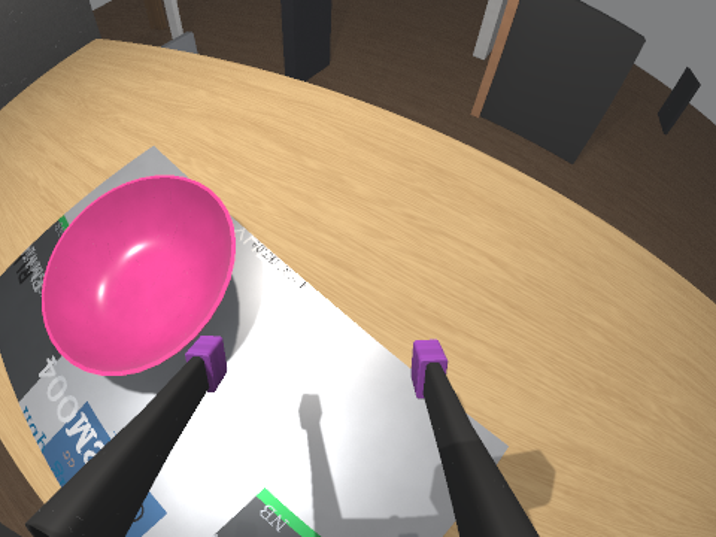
Distance (point (545, 221), the bowl @ (137, 275)) (centimeters): 38.3
farther object (the bowl @ (137, 275) | point (410, 495)): bowl @ (137, 275)
point (701, 339) observed depth (centimeters): 27.2
